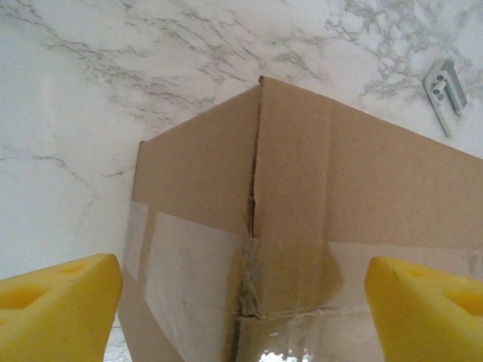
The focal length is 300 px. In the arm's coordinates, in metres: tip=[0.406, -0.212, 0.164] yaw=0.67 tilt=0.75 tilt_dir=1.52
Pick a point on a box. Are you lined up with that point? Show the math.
Box: at (269, 199)
Going straight down, the gripper lands at: (243, 271)
Offset right in the picture ≈ 0.000 m
Offset up in the picture ≈ 0.023 m
Picture right, in the arm's axes = (cos(yaw), sin(yaw)) = (cos(0.67), sin(0.67)) = (0.784, 0.621)
Picture up, in the arm's axes = (-sin(yaw), cos(yaw)) = (-0.621, 0.784)
Move = offset right × picture right + offset up × picture up = 0.000 × (0.784, 0.621) + 0.023 × (-0.621, 0.784) = (-0.014, 0.018) m
New position = tip + move = (0.406, -0.212) + (-0.014, 0.018) = (0.392, -0.194) m
Length of the move = √((-0.014)² + 0.018²) = 0.023 m
Lined up (within 0.02 m)? 0.023 ≥ 0.02, so no
